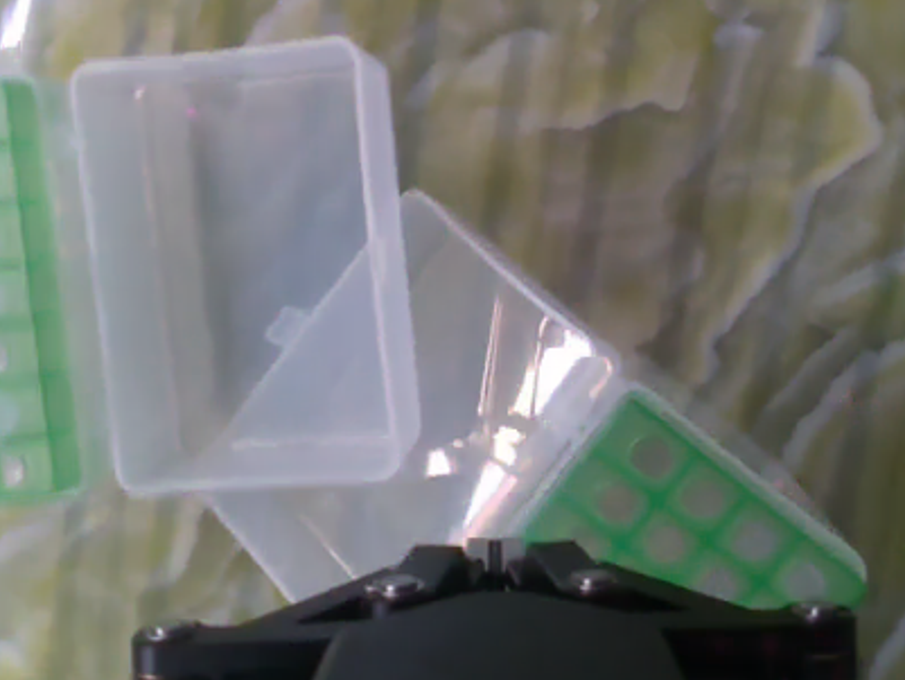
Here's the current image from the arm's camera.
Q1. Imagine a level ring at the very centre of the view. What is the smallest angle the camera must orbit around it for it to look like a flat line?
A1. Around 79 degrees.

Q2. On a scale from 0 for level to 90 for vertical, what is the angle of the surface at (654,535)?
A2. Around 2 degrees.

